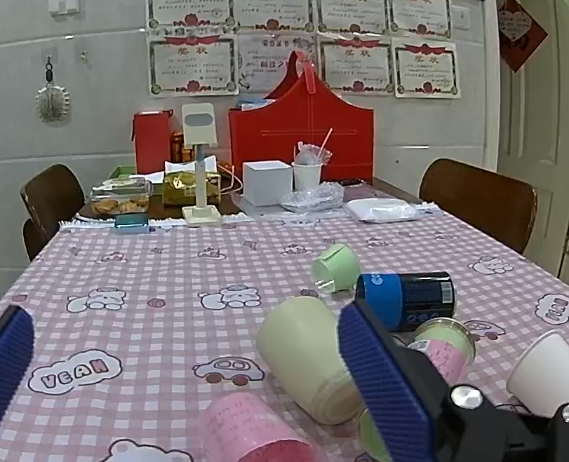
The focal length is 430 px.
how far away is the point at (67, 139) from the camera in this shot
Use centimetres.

The point at (67, 139) sits about 121.9 cm away.

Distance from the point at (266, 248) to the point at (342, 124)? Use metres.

Somewhere around 0.602 m.

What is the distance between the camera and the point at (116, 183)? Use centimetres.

91.9 cm or so.

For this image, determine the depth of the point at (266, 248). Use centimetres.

73.0 cm, roughly.

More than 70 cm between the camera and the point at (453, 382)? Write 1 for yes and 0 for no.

0

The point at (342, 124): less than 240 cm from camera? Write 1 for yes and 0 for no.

1

